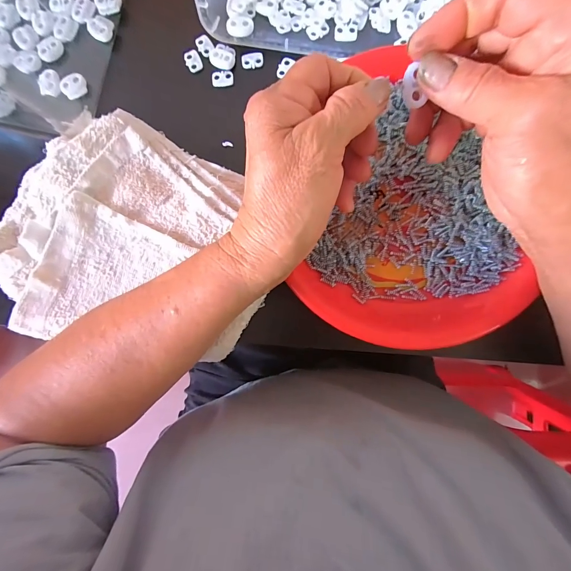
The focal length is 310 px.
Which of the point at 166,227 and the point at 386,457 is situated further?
the point at 166,227

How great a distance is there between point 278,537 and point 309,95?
23.4cm

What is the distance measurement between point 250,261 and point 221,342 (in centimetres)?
9.6

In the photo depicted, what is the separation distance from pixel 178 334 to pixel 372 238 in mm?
166

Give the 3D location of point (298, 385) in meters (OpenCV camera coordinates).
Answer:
(0.013, 0.100, 0.310)

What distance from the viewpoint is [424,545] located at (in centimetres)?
16.2

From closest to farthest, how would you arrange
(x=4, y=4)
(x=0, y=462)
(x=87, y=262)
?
(x=0, y=462)
(x=87, y=262)
(x=4, y=4)

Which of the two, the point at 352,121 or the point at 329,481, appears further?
the point at 329,481

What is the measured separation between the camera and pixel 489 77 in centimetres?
15.0

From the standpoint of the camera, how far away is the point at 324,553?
161 millimetres

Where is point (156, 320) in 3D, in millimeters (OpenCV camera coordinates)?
(-79, 21, 189)

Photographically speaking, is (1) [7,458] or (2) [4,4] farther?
(2) [4,4]

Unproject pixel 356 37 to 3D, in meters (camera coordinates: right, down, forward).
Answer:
(0.059, -0.207, 0.262)

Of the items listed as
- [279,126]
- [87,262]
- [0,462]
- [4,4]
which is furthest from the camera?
[4,4]

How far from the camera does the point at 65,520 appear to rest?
165 millimetres

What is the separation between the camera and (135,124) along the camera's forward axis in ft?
0.849

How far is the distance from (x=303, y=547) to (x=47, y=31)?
0.436 metres

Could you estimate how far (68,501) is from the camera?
0.171 meters

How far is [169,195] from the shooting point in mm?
254

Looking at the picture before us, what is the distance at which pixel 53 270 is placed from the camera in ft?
0.795

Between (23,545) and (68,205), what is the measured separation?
21.5 cm

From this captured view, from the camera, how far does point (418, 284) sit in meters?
0.255

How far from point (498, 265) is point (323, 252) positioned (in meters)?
0.137
